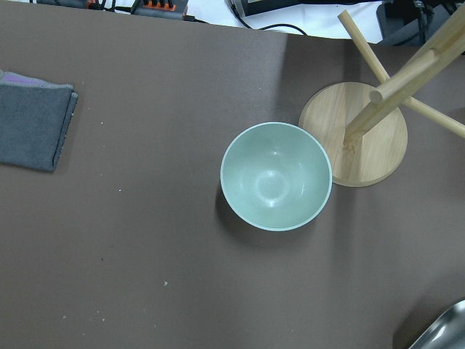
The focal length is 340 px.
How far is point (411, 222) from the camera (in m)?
0.450
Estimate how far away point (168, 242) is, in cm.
44.4
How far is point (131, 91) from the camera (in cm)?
49.1
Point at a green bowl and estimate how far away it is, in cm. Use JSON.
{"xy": [277, 174], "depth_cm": 45.1}
